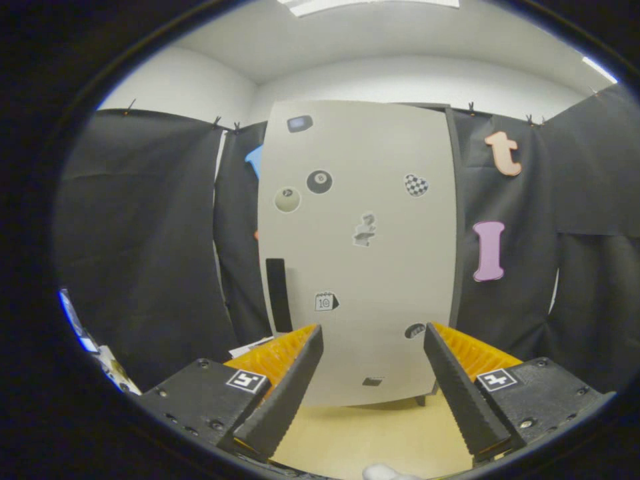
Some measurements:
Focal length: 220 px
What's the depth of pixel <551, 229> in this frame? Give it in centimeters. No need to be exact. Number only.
54
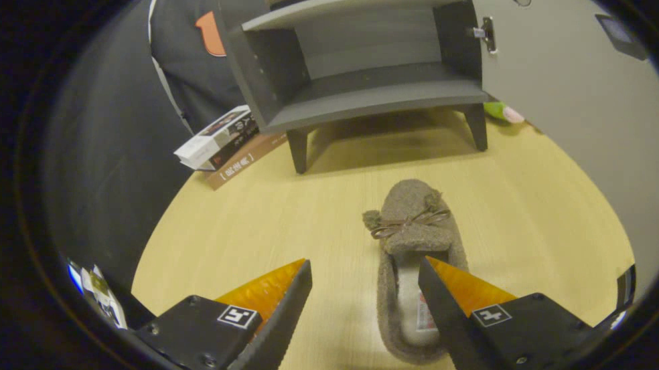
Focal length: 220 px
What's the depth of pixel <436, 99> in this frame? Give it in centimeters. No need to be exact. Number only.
24
